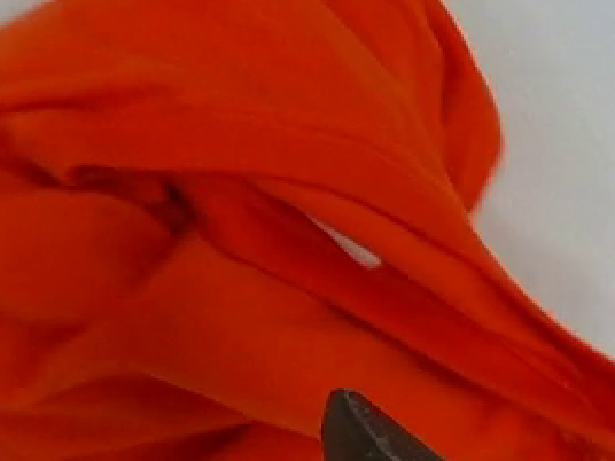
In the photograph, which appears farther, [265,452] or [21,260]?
[265,452]

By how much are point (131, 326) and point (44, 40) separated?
91mm

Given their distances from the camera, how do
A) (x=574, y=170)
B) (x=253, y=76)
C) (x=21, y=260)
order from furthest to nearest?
(x=574, y=170)
(x=253, y=76)
(x=21, y=260)

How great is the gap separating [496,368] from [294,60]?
10.3cm

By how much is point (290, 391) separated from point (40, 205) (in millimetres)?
83

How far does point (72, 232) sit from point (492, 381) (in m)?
0.123

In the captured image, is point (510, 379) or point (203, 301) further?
point (510, 379)

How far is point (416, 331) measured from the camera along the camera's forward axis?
256 mm

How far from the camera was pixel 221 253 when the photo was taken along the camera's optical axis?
245 millimetres

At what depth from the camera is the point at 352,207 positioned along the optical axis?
0.252 m

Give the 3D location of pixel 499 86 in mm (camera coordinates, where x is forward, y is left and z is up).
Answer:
(342, -68, 51)

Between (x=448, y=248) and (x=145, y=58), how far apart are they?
0.325 ft

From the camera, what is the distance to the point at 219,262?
0.242 meters

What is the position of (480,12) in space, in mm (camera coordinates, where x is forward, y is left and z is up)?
(342, -61, 78)

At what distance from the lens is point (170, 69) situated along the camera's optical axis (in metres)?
0.244

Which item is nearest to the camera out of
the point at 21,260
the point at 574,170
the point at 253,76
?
the point at 21,260

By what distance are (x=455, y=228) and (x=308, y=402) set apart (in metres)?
0.065

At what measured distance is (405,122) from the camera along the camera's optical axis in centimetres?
26.7

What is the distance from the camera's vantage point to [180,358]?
22.7 cm

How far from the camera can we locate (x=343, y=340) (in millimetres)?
252

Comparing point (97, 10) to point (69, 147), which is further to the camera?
point (97, 10)

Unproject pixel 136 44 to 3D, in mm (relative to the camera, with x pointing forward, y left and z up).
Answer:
(249, 47, 51)

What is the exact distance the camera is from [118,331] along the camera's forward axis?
22.0 cm
